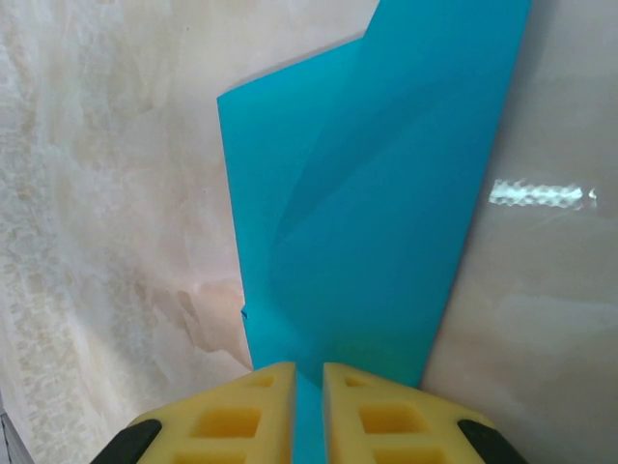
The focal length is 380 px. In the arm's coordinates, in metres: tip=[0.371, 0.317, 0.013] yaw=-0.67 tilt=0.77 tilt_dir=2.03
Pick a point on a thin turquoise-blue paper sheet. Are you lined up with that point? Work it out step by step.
Thin turquoise-blue paper sheet: at (357, 147)
Going straight down, the gripper lands at: (318, 375)
Error right in the image ≈ 0.012 m
Error up in the image ≈ 0.056 m
Image right, in the arm's axes = (cos(yaw), sin(yaw)) = (cos(-0.67), sin(-0.67)) = (0.784, -0.621)
Image up, in the arm's axes = (-sin(yaw), cos(yaw)) = (0.621, 0.784)
Move = error right · image right + error up · image up = 0.012 · (0.784, -0.621) + 0.056 · (0.621, 0.784) = (0.044, 0.036) m
New position = tip + move = (0.371, 0.317) + (0.044, 0.036) = (0.415, 0.353) m
Distance to move = √(0.044² + 0.036²) = 0.057 m
Lined up (within 0.02 m)? 0.057 ≥ 0.02, so no
